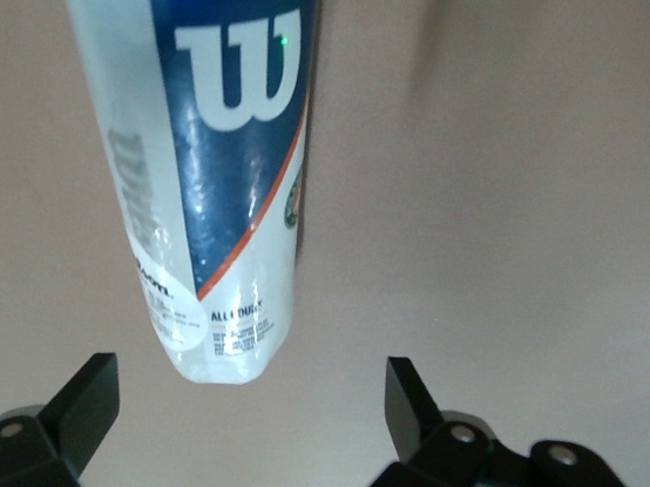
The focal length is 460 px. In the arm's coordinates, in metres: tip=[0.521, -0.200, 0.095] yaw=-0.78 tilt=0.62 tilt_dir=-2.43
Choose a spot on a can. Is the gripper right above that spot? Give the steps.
Can: pixel (193, 17)
Spot straight below the gripper: (260, 304)
Offset right in the image ≈ -0.010 m
Offset up in the image ≈ 0.120 m
Image right, in the arm's axes = (cos(yaw), sin(yaw)) = (cos(-0.78), sin(-0.78)) = (0.711, -0.703)
Image up, in the arm's axes = (-sin(yaw), cos(yaw)) = (0.703, 0.711)
Move = offset right · image right + offset up · image up = -0.010 · (0.711, -0.703) + 0.120 · (0.703, 0.711) = (0.077, 0.092) m
Goal = tip + move = (0.521, -0.200) + (0.077, 0.092) = (0.598, -0.108) m
Length of the move = √(0.077² + 0.092²) = 0.120 m
Lined up (within 0.02 m)? 0.120 ≥ 0.02, so no
